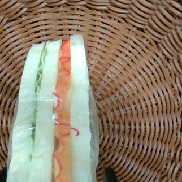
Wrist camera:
I want to know the distance between the gripper fingertips and the sandwich at x=55, y=148. Give it in inches. Roughly is fine. Spell it out.
two inches
